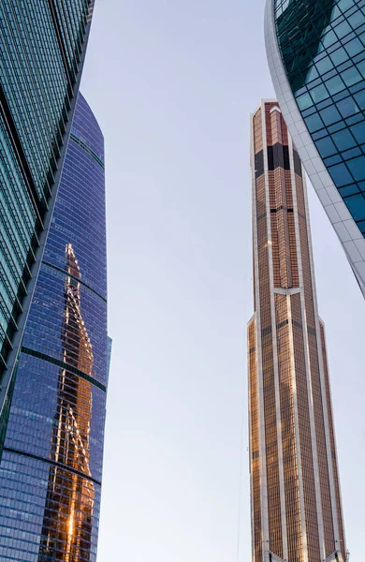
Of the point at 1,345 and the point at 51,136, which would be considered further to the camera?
the point at 51,136

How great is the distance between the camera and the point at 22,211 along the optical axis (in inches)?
2717

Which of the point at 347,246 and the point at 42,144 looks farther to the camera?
the point at 42,144

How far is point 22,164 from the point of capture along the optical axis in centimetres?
6819

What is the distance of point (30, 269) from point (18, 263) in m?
5.58

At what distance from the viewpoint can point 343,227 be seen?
46.9 metres

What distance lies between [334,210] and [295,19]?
2075 cm

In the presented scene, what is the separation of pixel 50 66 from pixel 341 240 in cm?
4746

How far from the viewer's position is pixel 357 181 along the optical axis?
47344 millimetres

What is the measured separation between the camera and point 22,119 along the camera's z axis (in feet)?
224

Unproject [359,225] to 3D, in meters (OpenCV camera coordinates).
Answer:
(11.97, -3.76, 46.25)

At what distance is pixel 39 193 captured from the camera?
74.4m

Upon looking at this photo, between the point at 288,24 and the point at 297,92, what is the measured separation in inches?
342

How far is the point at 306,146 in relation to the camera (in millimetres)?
51594

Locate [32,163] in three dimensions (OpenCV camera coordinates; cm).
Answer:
(-1558, -1218, 7106)

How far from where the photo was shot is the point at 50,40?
79.6 meters

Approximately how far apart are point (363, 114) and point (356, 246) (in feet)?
32.1

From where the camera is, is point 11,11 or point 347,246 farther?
point 11,11

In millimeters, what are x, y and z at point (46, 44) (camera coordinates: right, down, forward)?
(-15488, -26877, 77938)

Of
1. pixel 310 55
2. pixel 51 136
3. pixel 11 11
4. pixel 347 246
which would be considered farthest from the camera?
pixel 51 136

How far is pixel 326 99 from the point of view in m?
51.8

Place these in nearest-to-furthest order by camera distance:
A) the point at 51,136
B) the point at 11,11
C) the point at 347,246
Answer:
the point at 347,246, the point at 11,11, the point at 51,136

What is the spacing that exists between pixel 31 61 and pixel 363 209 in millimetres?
43427
